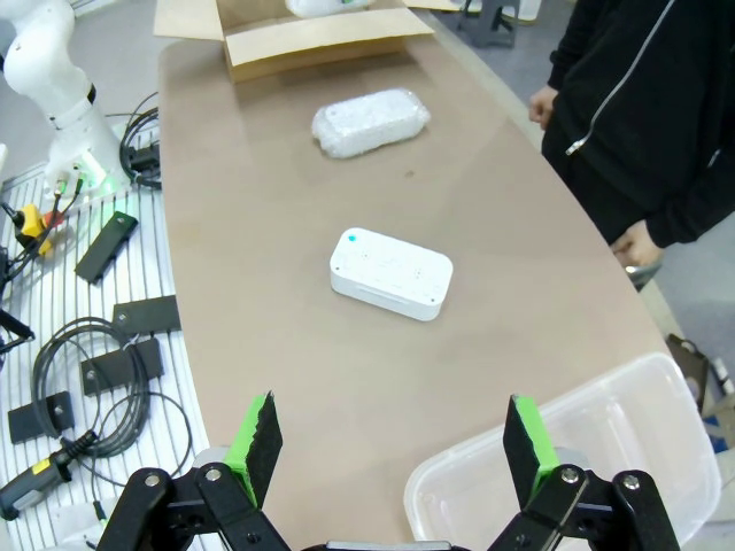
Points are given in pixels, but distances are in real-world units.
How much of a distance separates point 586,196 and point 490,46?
2203 mm

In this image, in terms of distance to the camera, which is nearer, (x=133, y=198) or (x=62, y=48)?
(x=62, y=48)

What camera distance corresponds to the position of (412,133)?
61.5 cm

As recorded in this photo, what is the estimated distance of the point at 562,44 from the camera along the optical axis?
2.269 ft

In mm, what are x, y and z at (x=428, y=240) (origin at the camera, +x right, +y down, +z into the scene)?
(79, -58, 542)

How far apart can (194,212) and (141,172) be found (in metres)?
0.335

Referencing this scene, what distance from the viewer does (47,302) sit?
617 mm

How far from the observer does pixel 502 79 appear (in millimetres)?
2176

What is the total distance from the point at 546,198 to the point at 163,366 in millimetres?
646

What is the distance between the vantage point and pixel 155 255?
68.2 centimetres

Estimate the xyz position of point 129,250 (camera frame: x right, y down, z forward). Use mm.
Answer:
(-442, -63, 682)

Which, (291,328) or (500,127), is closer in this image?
(291,328)

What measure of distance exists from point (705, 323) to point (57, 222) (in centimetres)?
249.3

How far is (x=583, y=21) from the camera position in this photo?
0.609 metres

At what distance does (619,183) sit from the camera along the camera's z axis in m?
0.627

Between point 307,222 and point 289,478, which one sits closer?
point 289,478

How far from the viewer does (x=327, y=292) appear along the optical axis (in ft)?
1.637

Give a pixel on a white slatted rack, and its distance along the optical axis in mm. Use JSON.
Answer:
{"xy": [161, 356], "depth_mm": 595}
